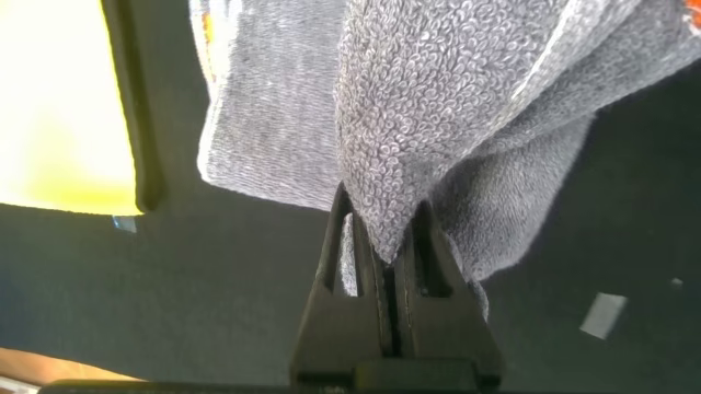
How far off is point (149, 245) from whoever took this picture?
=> 26.1 centimeters
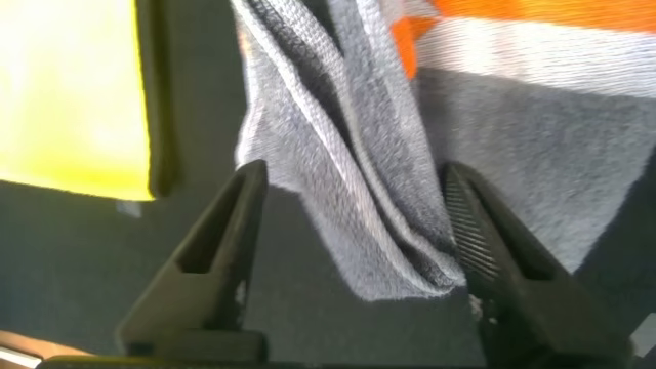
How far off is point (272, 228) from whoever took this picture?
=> 20.3 centimeters
